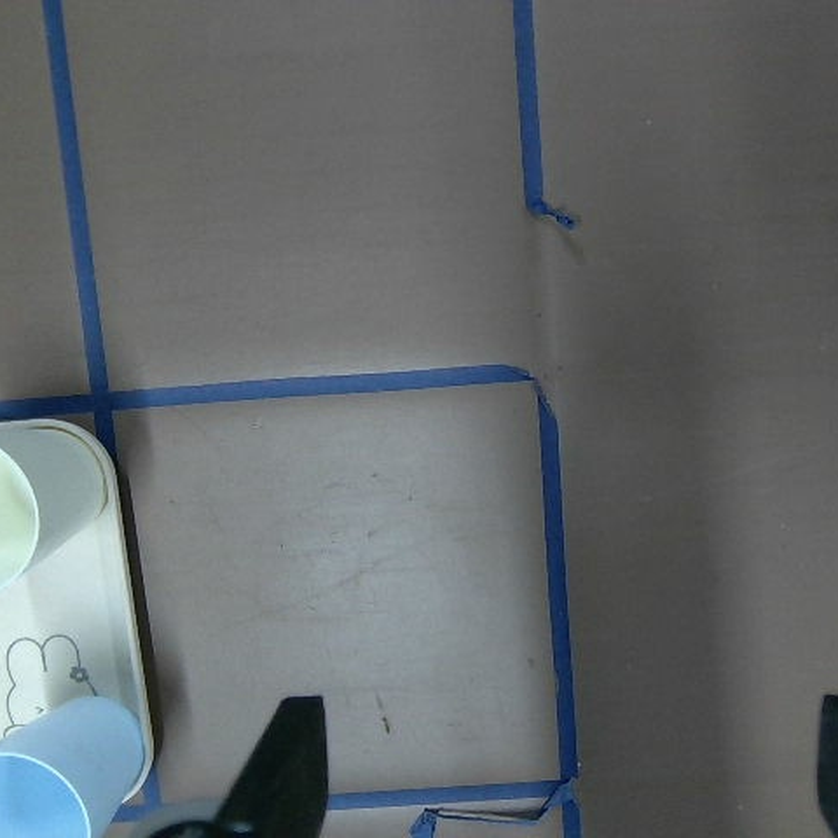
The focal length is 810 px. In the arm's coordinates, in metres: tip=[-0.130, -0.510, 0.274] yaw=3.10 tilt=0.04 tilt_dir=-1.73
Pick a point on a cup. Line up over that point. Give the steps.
Cup: at (14, 777)
Spot straight below the gripper: (542, 489)
Error right in the image: about -0.284 m
Error up in the image: about -0.143 m
Image right, in the arm's axes = (cos(yaw), sin(yaw)) = (cos(3.10), sin(3.10)) = (-0.999, 0.042)
Image up, in the arm's axes = (-sin(yaw), cos(yaw)) = (-0.042, -0.999)
Move = error right * image right + error up * image up = -0.284 * (-0.999, 0.042) + (-0.143) * (-0.042, -0.999) = (0.290, 0.131) m
Goal = tip + move = (-0.130, -0.510) + (0.290, 0.131) = (0.160, -0.379) m
Length of the move = sqrt(0.290^2 + 0.131^2) = 0.318 m
Already lined up (within 0.02 m)? 0.318 >= 0.02, so no
